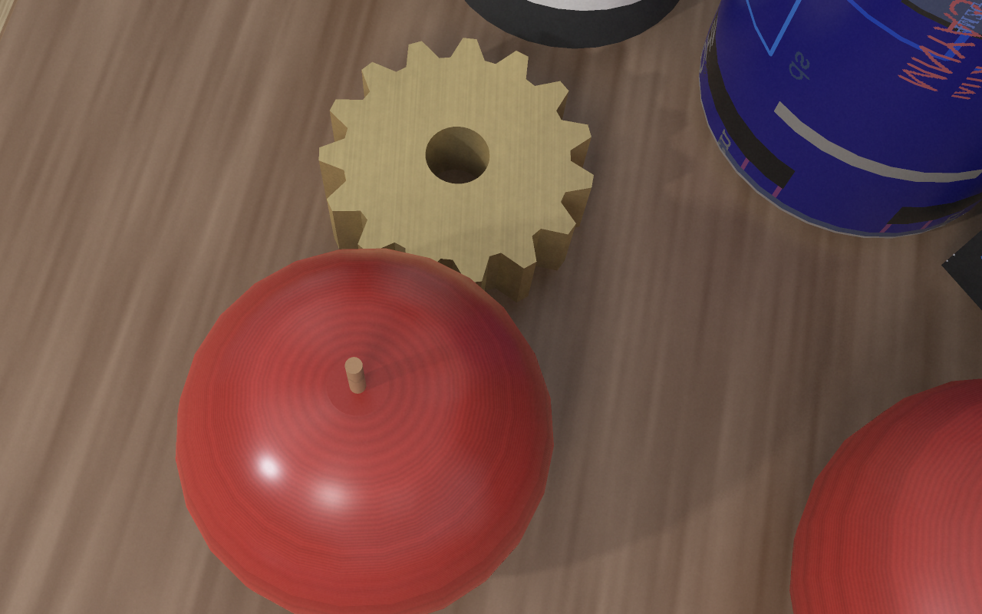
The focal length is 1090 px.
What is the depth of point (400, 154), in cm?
22.4
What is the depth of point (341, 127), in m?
0.229
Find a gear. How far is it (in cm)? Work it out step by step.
Position in the image: (469, 137)
Endpoints: (331, 121), (588, 198)
Size in pixels = sqrt((588 - 331)**2 + (198 - 121)**2) = 268 px
Real size ~ 5.6 cm
Distance from the camera = focal length * real size / size in pixels = 1090 * 5.6 / 268 = 22.8 cm
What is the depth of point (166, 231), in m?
0.236
